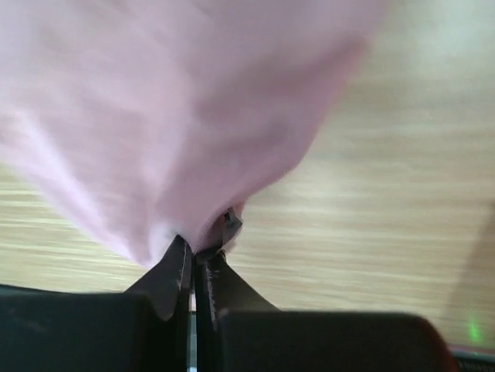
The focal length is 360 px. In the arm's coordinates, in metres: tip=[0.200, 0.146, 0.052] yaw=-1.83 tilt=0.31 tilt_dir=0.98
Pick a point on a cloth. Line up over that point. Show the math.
Cloth: pixel (150, 99)
Where the gripper would land: (209, 205)
Error right in the picture ≈ -0.032 m
Error up in the picture ≈ 0.039 m
Picture right, in the arm's axes = (cos(yaw), sin(yaw)) = (cos(-1.83), sin(-1.83)) = (-0.256, -0.967)
Picture up, in the arm's axes = (-sin(yaw), cos(yaw)) = (0.967, -0.256)
Move = error right · picture right + error up · picture up = -0.032 · (-0.256, -0.967) + 0.039 · (0.967, -0.256) = (0.046, 0.021) m
Target = tip + move = (0.200, 0.146) + (0.046, 0.021) = (0.246, 0.167) m
Length of the move = √(0.046² + 0.021²) = 0.051 m
Lined up before moving (within 0.02 m)? 0.051 ≥ 0.02, so no
